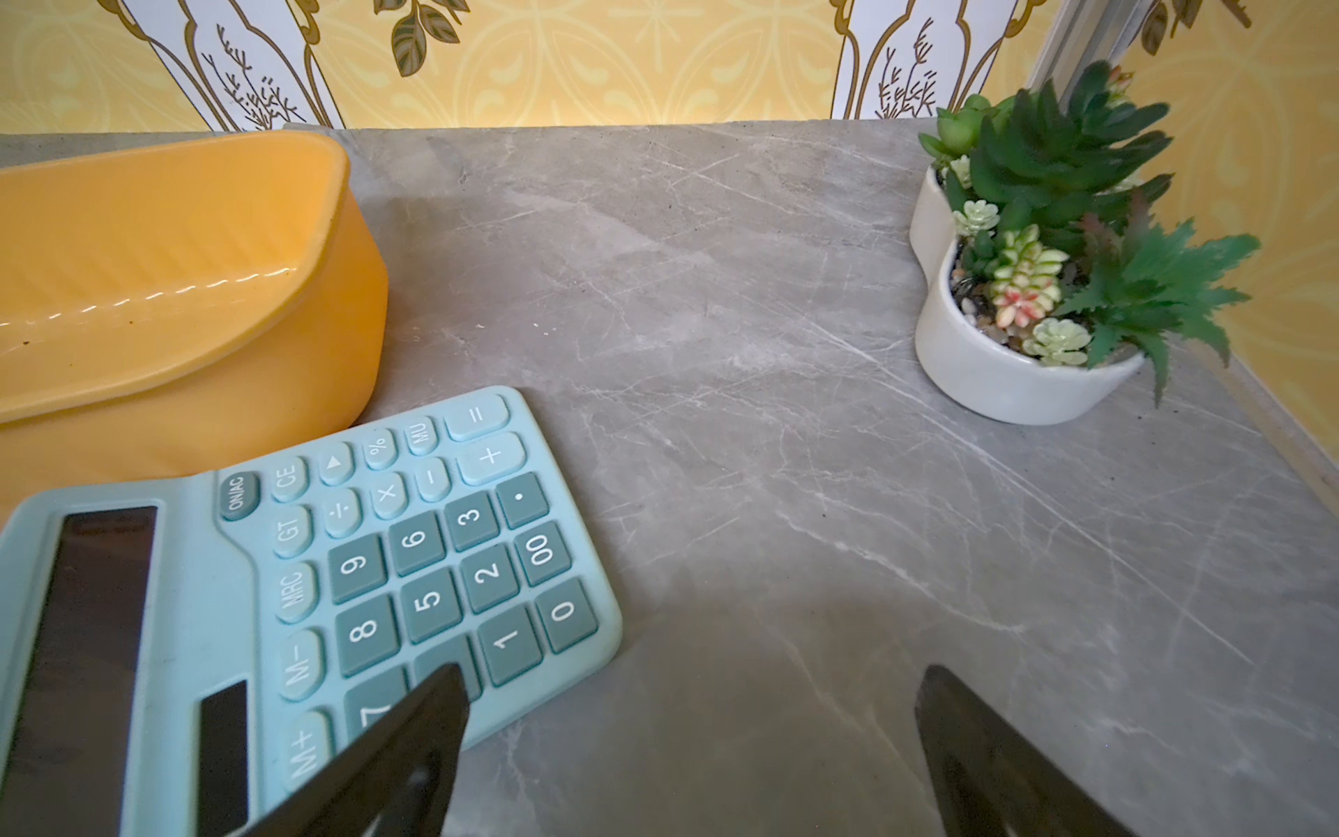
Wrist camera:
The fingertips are 64 millimetres off the countertop.
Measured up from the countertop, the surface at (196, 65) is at 38 millimetres.
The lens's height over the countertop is 170 millimetres.
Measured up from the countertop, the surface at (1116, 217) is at 70 millimetres.
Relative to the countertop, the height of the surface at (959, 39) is 48 millimetres.
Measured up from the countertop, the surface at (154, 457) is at 35 millimetres.
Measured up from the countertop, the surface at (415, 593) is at 19 millimetres.
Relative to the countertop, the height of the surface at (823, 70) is 29 millimetres.
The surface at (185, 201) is 48 millimetres above the countertop.
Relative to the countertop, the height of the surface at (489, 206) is 0 millimetres.
